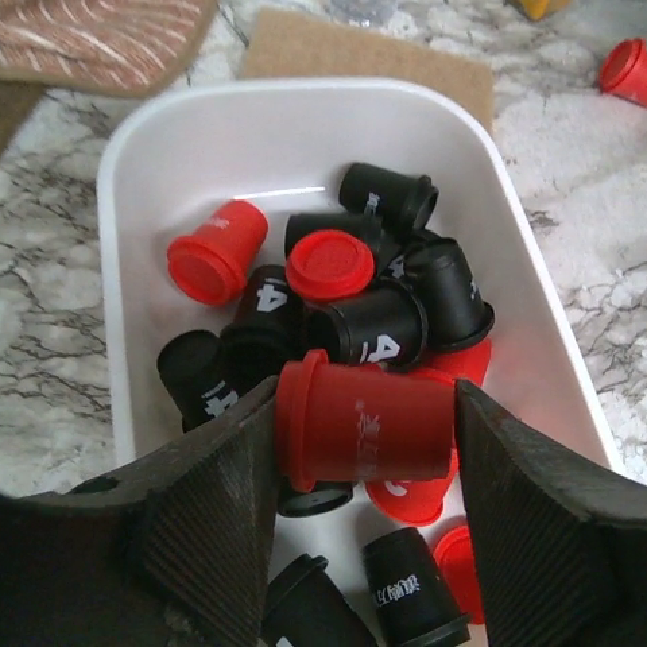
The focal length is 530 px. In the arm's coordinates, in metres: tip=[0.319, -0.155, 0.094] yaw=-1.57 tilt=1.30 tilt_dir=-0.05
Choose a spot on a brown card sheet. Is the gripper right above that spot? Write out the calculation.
Brown card sheet: pixel (293, 43)
Spot straight below the gripper: (353, 388)
Offset right in the image ~ -0.029 m
Offset up in the image ~ 0.232 m
Image right, in the arm's axes = (cos(yaw), sin(yaw)) = (cos(-1.57), sin(-1.57)) = (0.001, -1.000)
Image up, in the arm's axes = (-sin(yaw), cos(yaw)) = (1.000, 0.001)
Move = offset right * image right + offset up * image up = -0.029 * (0.001, -1.000) + 0.232 * (1.000, 0.001) = (0.232, 0.029) m
New position = tip + move = (0.319, -0.155) + (0.232, 0.029) = (0.551, -0.126) m
Length of the move = sqrt(0.232**2 + 0.029**2) = 0.234 m
Lined up (within 0.02 m)? 0.234 >= 0.02, so no
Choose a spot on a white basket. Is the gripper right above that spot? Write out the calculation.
White basket: pixel (272, 144)
Spot straight below the gripper: (353, 388)
Offset right in the image ~ -0.033 m
Offset up in the image ~ 0.133 m
Image right, in the arm's axes = (cos(yaw), sin(yaw)) = (cos(-1.57), sin(-1.57)) = (0.001, -1.000)
Image up, in the arm's axes = (-sin(yaw), cos(yaw)) = (1.000, 0.001)
Move = offset right * image right + offset up * image up = -0.033 * (0.001, -1.000) + 0.133 * (1.000, 0.001) = (0.133, 0.033) m
New position = tip + move = (0.319, -0.155) + (0.133, 0.033) = (0.452, -0.122) m
Length of the move = sqrt(0.133**2 + 0.033**2) = 0.137 m
Lined up (within 0.02 m)? 0.137 >= 0.02, so no
